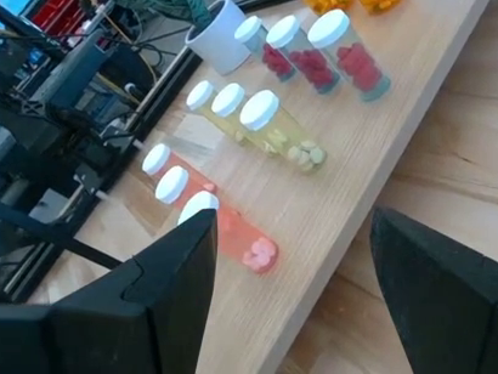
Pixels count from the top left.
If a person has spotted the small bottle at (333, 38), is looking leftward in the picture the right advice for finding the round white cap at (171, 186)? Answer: yes
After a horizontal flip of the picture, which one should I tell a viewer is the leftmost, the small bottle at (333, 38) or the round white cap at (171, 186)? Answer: the small bottle
